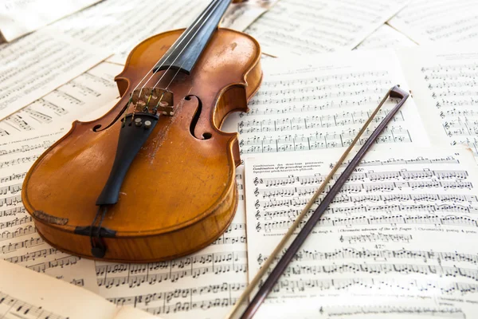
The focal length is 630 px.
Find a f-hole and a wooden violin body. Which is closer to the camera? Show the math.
F-hole: pixel (197, 119), depth ≈ 61.9 cm
Wooden violin body: pixel (161, 167), depth ≈ 56.1 cm
Depths: 56.1 < 61.9
Answer: wooden violin body
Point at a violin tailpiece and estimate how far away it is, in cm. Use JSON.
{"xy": [127, 152], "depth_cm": 55.9}
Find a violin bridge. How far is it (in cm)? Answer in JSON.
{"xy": [154, 100], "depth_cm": 60.6}
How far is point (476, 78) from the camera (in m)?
0.73
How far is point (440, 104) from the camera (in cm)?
70.5
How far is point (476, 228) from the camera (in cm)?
57.6
